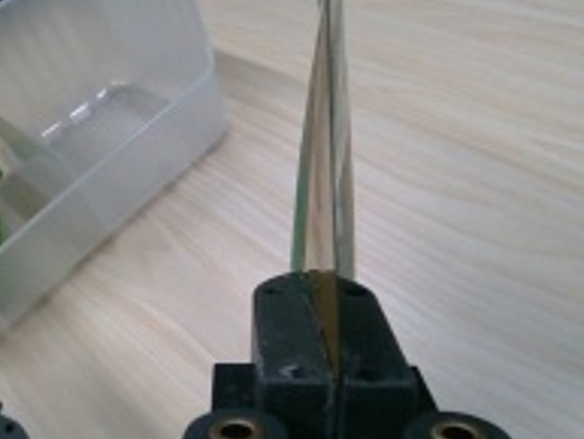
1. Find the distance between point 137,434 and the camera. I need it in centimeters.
I'd say 28.7 cm.
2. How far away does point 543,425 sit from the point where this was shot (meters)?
Estimated at 0.250 m.
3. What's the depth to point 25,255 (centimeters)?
32.9 cm, roughly.
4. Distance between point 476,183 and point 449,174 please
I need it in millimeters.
About 15 mm, straight-line.
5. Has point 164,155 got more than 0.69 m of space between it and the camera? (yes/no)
No
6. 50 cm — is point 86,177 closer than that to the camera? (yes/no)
Yes
